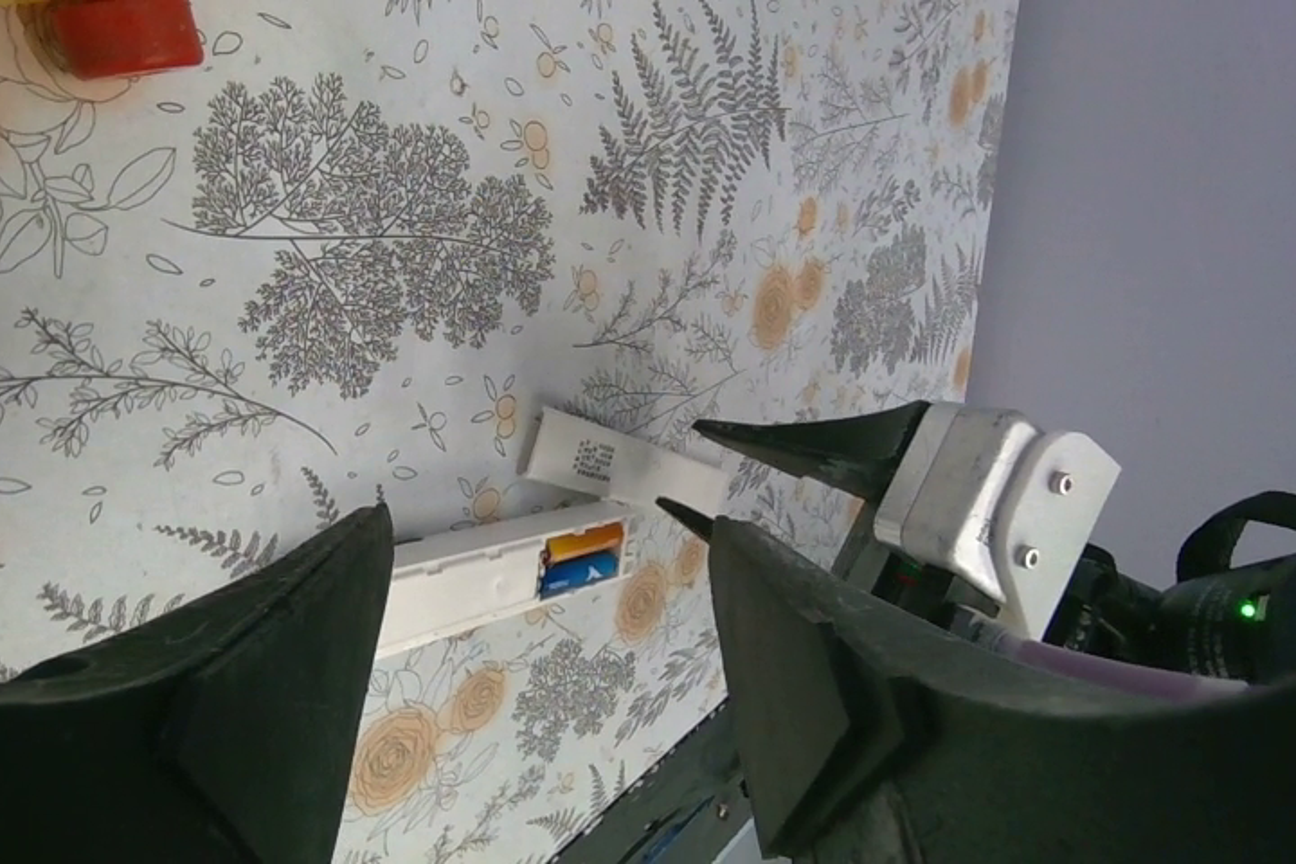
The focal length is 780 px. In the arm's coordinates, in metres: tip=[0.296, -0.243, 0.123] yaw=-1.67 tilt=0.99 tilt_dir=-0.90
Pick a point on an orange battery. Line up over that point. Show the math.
Orange battery: pixel (602, 539)
Spot straight below the gripper: (271, 438)
Gap right in the picture ≈ 0.120 m
Gap up in the picture ≈ -0.059 m
Picture right, in the arm's axes = (cos(yaw), sin(yaw)) = (cos(-1.67), sin(-1.67)) = (-0.099, -0.995)
Picture up, in the arm's axes = (-sin(yaw), cos(yaw)) = (0.995, -0.099)
Move = gap right × picture right + gap up × picture up = 0.120 × (-0.099, -0.995) + (-0.059) × (0.995, -0.099) = (-0.071, -0.114) m
New position = tip + move = (0.296, -0.243) + (-0.071, -0.114) = (0.225, -0.357) m
Length of the move = √((-0.071)² + (-0.114)²) = 0.134 m
Already lined up (within 0.02 m)? 0.134 ≥ 0.02, so no
